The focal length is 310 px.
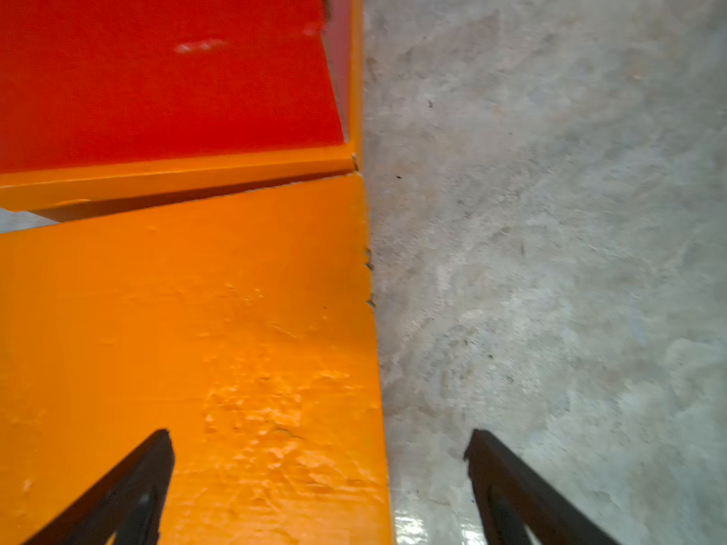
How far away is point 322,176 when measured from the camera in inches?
7.48

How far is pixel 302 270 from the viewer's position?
0.178m

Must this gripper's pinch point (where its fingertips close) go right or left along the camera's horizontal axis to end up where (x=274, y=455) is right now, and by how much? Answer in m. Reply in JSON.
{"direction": "left", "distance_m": 0.038}

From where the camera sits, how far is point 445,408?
237 millimetres

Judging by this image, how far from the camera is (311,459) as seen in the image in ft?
0.527

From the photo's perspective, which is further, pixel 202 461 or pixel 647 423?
pixel 647 423

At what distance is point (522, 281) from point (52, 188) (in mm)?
338

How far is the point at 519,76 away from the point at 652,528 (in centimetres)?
31.6

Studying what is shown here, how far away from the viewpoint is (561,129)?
0.259 metres

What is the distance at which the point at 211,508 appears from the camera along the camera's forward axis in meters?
0.155

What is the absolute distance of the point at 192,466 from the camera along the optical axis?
15.8 centimetres

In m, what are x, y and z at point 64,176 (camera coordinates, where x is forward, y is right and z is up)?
(0.175, -0.193, 0.058)

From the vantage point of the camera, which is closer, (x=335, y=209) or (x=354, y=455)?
(x=354, y=455)

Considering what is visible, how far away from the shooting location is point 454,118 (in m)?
0.255

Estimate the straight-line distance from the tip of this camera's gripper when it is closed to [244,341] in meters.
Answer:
0.097

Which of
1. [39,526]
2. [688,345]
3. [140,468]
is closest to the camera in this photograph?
[140,468]

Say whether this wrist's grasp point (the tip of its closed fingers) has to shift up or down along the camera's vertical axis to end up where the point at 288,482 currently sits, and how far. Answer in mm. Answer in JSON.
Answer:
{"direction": "down", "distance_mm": 53}

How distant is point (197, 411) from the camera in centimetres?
16.3

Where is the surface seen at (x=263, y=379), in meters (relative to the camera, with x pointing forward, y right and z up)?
(0.167, -0.058, -0.057)

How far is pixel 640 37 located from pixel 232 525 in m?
0.429

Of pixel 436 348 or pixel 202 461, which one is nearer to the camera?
pixel 202 461

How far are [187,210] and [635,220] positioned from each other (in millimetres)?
316

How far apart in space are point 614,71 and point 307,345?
0.310 metres

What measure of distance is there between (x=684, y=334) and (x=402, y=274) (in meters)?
0.195

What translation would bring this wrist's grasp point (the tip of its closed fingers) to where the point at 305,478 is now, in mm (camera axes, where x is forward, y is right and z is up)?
(64, -21, -51)

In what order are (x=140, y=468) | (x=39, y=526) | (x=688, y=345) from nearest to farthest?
(x=140, y=468), (x=39, y=526), (x=688, y=345)

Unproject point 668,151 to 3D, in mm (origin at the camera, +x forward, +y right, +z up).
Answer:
(255, 222, 84)
